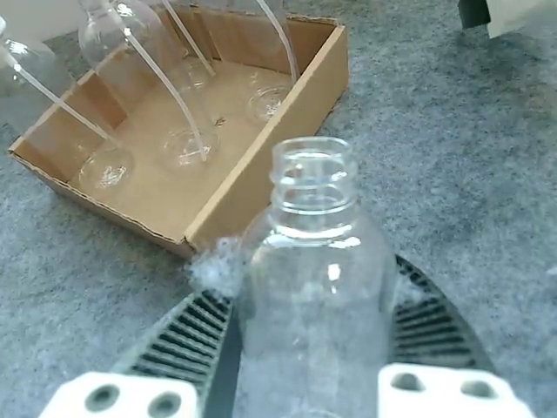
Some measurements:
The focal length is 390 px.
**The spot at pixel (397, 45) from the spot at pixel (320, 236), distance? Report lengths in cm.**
approx. 20.7 cm

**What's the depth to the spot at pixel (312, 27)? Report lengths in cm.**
approx. 23.1 cm

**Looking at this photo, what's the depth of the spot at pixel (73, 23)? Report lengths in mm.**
approx. 397 mm

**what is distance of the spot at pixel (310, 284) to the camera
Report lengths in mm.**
approx. 100 mm

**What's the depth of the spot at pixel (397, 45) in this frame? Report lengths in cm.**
approx. 26.1 cm

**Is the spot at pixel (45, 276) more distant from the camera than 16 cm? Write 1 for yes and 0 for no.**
1

